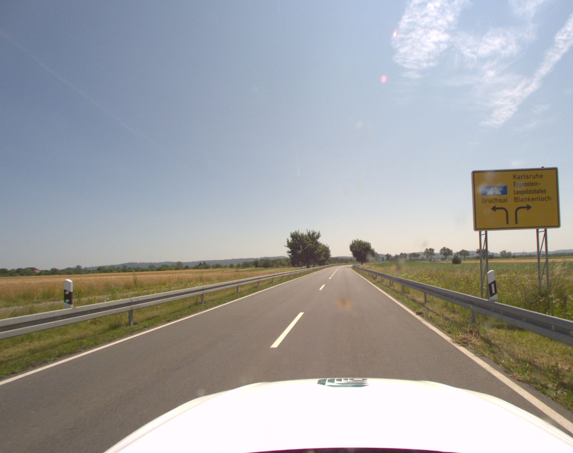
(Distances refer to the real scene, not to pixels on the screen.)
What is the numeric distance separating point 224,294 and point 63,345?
9037mm

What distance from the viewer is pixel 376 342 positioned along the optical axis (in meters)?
5.42

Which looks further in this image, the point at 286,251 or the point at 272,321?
the point at 286,251

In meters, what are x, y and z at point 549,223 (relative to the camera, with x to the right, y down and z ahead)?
(7.60, -0.12, 7.76)

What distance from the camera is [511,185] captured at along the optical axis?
8.12m

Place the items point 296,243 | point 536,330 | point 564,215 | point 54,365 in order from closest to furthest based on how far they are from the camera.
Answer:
point 536,330
point 54,365
point 564,215
point 296,243

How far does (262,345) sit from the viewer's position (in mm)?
5755

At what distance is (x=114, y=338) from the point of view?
704cm

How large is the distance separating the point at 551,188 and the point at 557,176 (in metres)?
0.39

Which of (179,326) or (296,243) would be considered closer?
(179,326)

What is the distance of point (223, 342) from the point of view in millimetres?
6062

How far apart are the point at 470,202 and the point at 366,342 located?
566 centimetres

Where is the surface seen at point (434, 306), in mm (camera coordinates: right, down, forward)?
(4782, 2529, 8970)

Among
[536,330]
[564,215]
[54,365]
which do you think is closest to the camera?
[536,330]

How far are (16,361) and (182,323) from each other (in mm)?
3355

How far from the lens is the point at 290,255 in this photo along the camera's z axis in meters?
76.9

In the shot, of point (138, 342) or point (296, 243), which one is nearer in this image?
point (138, 342)

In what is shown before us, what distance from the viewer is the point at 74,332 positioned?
8337mm

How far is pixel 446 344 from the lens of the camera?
4.89m

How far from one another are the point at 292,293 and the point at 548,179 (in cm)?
1141

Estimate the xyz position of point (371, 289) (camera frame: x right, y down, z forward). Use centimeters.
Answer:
(480, 349, 1639)

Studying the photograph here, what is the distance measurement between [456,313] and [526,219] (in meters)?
3.50

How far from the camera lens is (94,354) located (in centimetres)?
630
